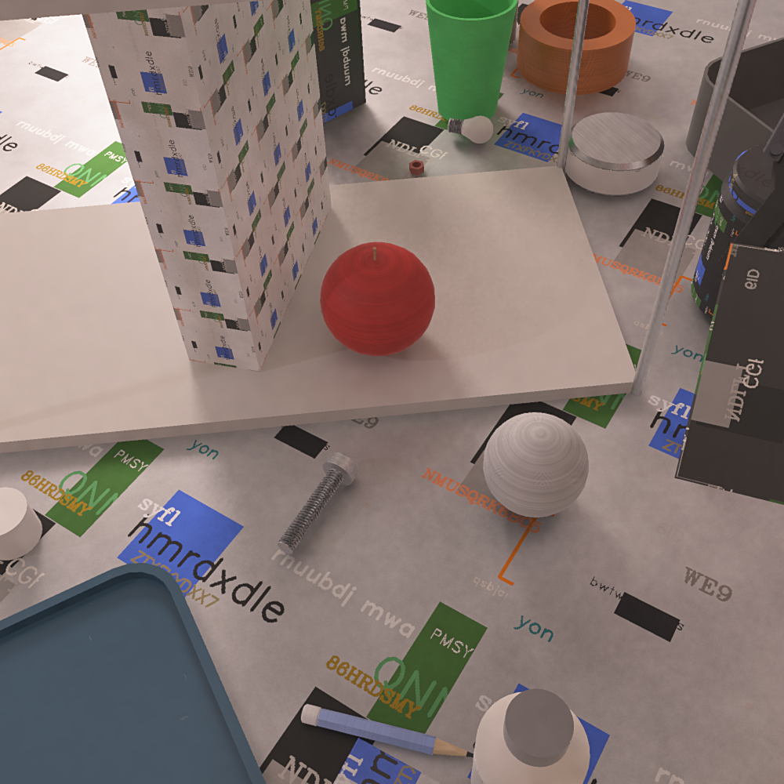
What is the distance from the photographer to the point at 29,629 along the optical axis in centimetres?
53.9

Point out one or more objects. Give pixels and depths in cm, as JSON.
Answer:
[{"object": "bulb", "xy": [472, 128], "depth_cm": 82.8}, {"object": "bottle", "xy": [530, 742], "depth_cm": 38.4}]

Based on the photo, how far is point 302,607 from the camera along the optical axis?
0.55 metres

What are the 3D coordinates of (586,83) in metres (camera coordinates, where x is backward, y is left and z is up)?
(-0.883, -0.193, 0.307)

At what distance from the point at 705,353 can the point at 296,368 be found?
1.379ft

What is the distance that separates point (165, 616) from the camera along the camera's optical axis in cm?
54.2

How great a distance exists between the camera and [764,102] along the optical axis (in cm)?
86.3

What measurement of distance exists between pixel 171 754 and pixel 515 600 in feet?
0.71

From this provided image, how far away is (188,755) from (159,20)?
0.39m

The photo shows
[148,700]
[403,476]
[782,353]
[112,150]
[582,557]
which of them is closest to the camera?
[782,353]

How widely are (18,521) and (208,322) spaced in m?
0.18

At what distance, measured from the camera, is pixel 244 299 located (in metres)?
0.60

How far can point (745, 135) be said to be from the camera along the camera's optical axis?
75.1cm

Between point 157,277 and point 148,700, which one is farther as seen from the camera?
point 157,277

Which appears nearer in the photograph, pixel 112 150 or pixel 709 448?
pixel 709 448

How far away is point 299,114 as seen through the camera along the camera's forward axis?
0.65m

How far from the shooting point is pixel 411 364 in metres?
0.65

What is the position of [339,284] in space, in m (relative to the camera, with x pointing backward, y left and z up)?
(-0.613, 0.037, 0.074)
